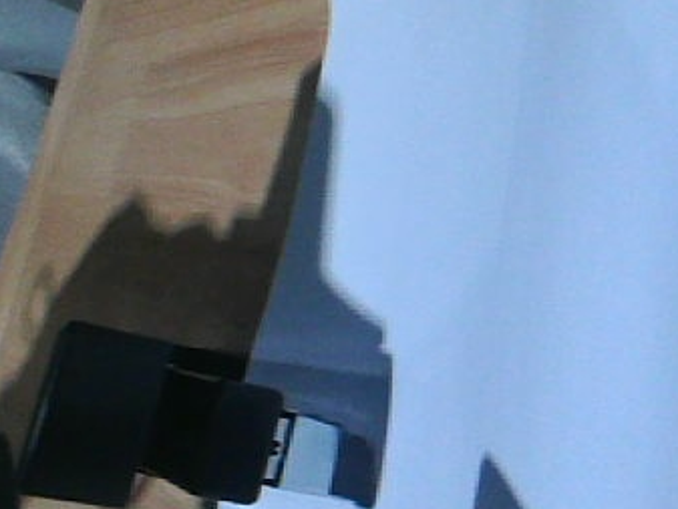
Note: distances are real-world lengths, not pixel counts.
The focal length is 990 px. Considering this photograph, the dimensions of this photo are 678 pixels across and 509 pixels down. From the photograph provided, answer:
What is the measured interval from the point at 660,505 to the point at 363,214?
5.05 inches

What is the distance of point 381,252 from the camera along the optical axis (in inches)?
10.44

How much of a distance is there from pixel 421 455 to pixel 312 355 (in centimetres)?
5.5

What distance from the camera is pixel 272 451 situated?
212 millimetres

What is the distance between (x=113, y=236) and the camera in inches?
15.82

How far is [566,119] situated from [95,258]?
24.0 cm

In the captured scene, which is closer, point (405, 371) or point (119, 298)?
point (405, 371)

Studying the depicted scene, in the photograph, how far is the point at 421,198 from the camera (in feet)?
0.851

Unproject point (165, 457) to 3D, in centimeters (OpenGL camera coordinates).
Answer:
(-3.5, -4.1, -20.2)

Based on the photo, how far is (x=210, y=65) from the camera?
1.248 feet

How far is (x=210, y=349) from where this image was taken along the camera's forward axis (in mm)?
315

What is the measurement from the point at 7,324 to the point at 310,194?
0.228 meters

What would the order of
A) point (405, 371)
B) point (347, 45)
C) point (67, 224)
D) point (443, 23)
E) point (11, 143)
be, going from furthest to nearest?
point (11, 143) > point (67, 224) > point (347, 45) > point (443, 23) > point (405, 371)

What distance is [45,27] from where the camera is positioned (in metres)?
0.618

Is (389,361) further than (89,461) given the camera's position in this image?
Yes

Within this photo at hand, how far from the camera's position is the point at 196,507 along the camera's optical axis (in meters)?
0.290

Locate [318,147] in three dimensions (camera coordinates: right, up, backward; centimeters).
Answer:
(-0.6, 3.3, -30.7)

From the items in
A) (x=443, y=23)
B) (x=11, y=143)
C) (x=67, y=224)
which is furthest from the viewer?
(x=11, y=143)

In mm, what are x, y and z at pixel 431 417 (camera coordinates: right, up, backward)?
(22, -38, -228)

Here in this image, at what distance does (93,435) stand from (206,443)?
0.081ft

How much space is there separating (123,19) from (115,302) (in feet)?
0.505

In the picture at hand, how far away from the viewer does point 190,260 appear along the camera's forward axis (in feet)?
1.132

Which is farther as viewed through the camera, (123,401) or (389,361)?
(389,361)
